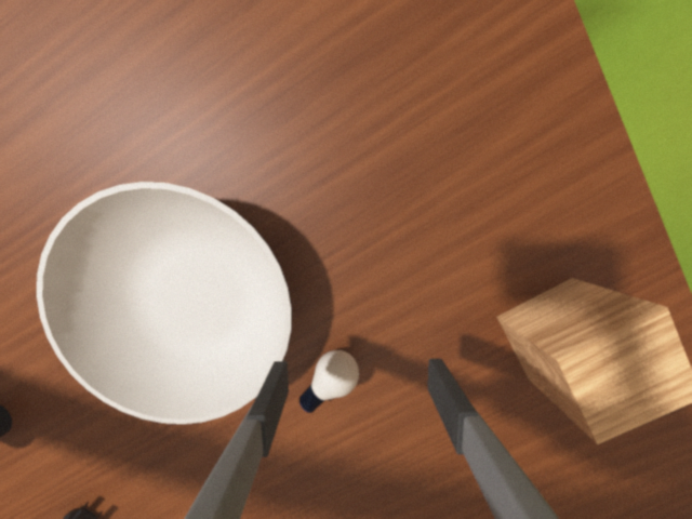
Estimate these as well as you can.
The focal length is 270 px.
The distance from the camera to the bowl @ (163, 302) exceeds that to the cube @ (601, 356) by 50 millimetres.
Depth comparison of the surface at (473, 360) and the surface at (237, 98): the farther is the surface at (473, 360).
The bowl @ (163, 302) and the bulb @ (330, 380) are 121 millimetres apart.
